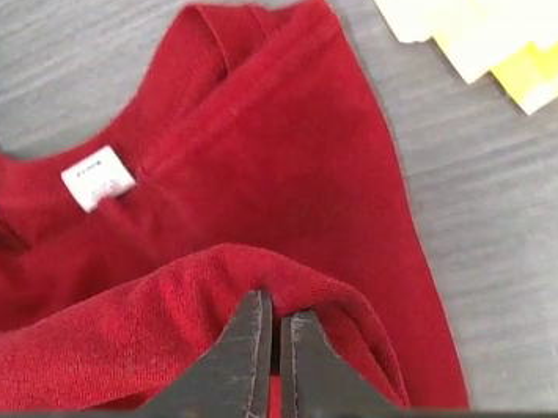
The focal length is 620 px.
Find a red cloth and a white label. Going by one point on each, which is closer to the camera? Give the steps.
Red cloth: at (252, 139), depth ≈ 23.5 cm
White label: at (99, 178), depth ≈ 26.1 cm
Comparison: 23.5 < 26.1
Answer: red cloth
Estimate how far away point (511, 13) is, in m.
0.210
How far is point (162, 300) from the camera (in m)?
0.155
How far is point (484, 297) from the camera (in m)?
0.232
